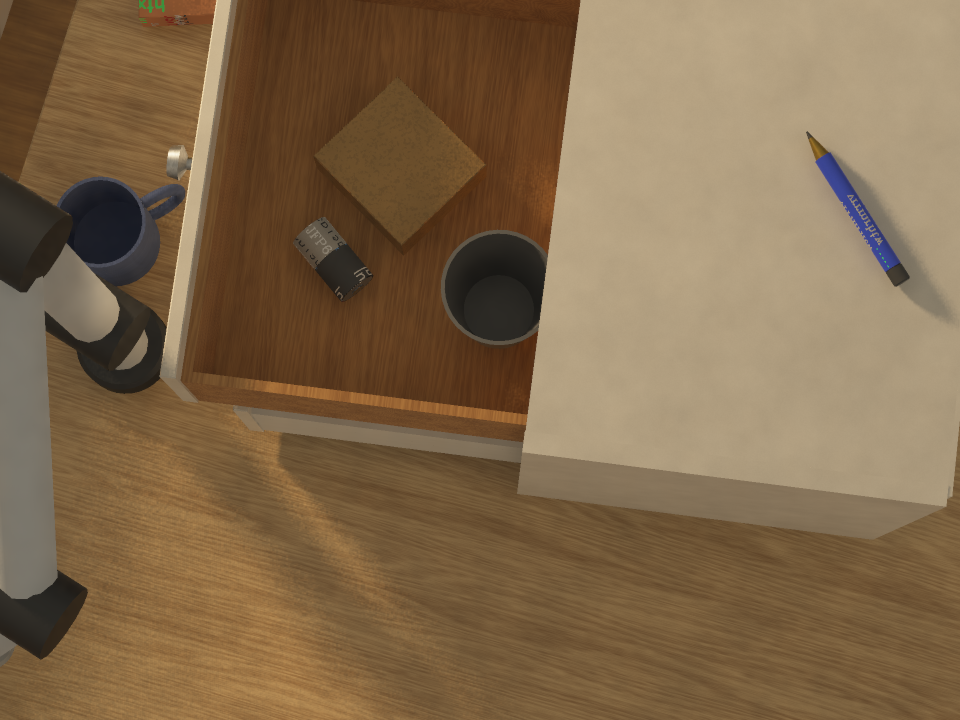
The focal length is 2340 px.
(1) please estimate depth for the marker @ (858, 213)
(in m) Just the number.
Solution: 1.7
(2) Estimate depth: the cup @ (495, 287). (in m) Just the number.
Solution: 1.9
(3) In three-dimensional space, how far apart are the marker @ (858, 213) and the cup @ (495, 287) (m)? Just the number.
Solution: 0.3
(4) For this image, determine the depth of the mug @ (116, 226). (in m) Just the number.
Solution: 2.0
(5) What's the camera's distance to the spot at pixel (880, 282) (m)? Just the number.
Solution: 1.7
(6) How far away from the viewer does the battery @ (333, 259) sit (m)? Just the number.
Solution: 1.8
